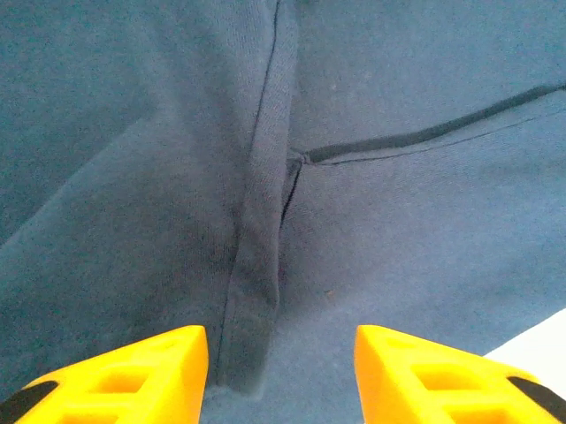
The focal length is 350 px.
The distance from the camera to the spot at pixel [48, 104] is 0.112 m.
In this image, the depth of the spot at pixel [452, 18] is roughly 0.143 m.
The distance from the camera to the spot at pixel [506, 301] is 0.157 m.
The segment joining the spot at pixel [48, 104] and the spot at pixel [354, 177] has a length of 0.110 m.
Between the spot at pixel [354, 177] and the spot at pixel [501, 374], the more distant from the lens is the spot at pixel [354, 177].
From the viewpoint of this photo, the spot at pixel [96, 140] is 0.116 m away.
